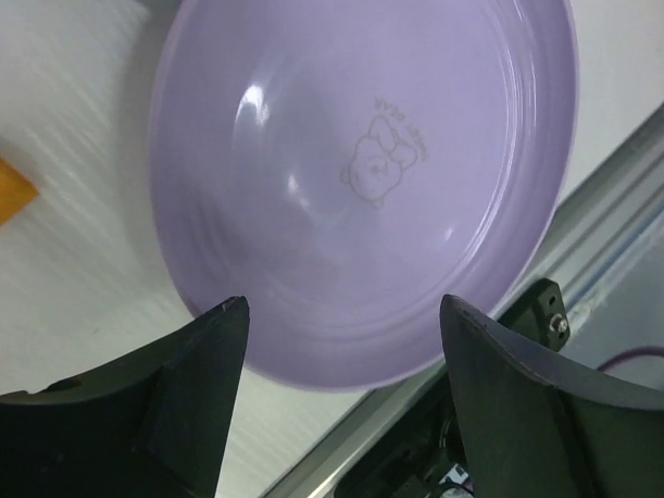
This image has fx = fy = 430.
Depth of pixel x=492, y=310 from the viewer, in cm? 22.7 centimeters
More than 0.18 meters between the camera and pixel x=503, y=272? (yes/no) yes
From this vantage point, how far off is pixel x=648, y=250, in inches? 13.9 inches
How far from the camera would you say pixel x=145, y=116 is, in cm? 13.4 centimeters
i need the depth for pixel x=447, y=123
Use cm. 19.3 centimeters
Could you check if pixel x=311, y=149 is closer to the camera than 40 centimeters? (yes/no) yes
